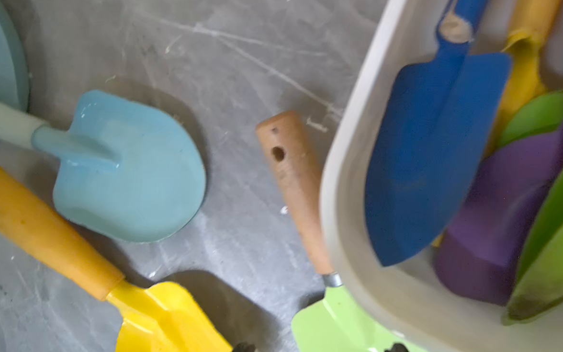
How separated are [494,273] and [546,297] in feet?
0.073

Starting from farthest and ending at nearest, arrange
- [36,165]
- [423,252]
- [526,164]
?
[36,165] > [423,252] > [526,164]

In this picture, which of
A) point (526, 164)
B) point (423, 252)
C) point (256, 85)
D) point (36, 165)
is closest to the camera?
point (526, 164)

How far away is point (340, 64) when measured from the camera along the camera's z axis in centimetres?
18.2

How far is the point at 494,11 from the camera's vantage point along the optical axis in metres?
0.146

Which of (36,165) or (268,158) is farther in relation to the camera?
(36,165)

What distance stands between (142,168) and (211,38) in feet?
0.276

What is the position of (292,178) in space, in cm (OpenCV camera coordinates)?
(0.7, 0.1, 15.6)

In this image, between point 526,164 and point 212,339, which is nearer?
point 526,164

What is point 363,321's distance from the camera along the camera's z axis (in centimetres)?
17.7

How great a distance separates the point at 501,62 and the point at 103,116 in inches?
8.14

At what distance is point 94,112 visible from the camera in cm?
20.1

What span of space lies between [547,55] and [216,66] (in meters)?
0.175

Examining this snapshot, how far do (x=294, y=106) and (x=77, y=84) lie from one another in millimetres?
137

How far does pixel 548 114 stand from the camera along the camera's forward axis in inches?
4.99

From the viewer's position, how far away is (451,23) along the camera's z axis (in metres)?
0.138

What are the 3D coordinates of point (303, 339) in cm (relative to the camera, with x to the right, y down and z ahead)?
(1.3, 8.6, 18.3)

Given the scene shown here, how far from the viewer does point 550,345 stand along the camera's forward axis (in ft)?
0.445

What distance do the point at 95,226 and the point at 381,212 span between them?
16.7 cm

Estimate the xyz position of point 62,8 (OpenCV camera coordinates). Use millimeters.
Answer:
(-134, -96, 215)

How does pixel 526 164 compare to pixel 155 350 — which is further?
pixel 155 350

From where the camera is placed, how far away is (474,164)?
0.119m

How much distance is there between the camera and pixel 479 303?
6.23 inches
